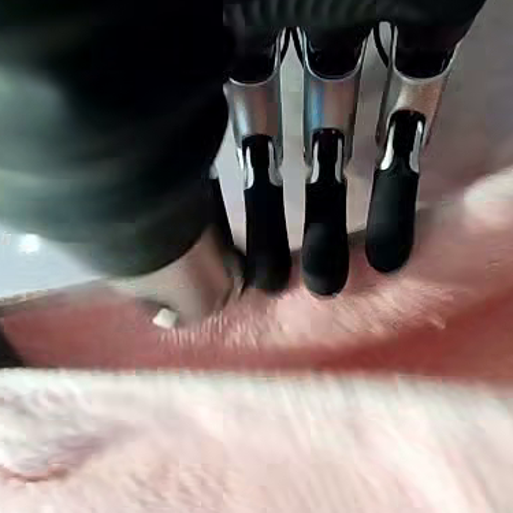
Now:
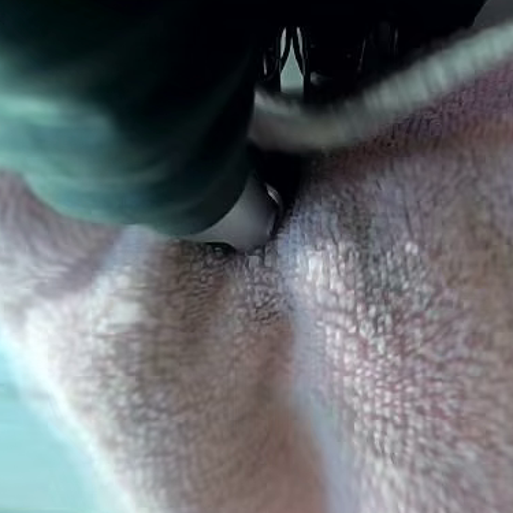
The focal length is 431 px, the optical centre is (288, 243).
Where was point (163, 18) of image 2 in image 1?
on the gripper
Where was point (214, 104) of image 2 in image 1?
on the gripper
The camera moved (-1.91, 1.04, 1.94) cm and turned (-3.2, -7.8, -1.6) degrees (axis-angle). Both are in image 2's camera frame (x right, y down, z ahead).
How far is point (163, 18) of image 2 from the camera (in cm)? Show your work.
Match in image 1: it moves with the camera, so can't triangulate
Depth by eye ≈ 6.0 cm
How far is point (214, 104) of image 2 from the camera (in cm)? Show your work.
Match in image 1: it moves with the camera, so can't triangulate
Depth by eye ≈ 7.3 cm
